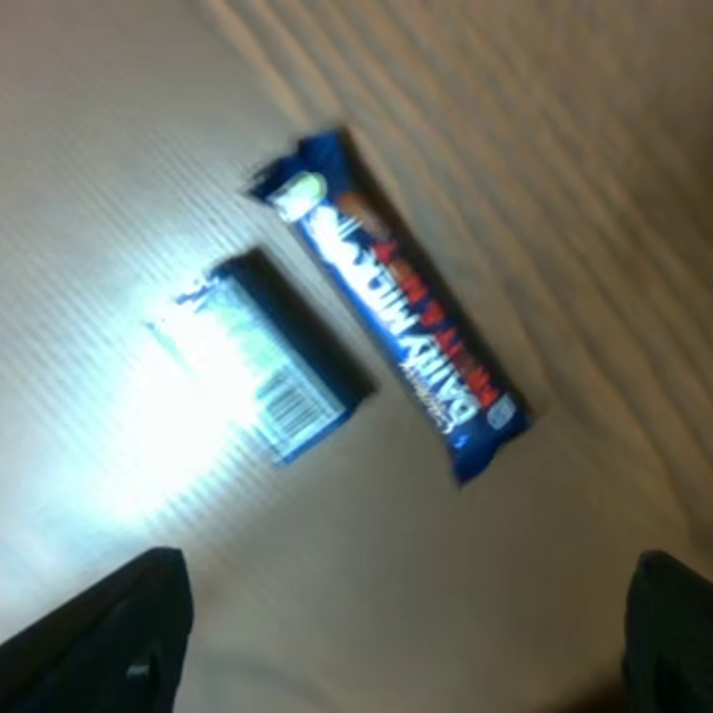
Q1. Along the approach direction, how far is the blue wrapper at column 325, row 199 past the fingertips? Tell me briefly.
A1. 15.9cm or so.

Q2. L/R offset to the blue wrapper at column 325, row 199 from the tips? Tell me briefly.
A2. 2.7cm to the left, approximately.

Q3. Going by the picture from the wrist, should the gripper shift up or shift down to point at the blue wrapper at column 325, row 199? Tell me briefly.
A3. In the picture, up.

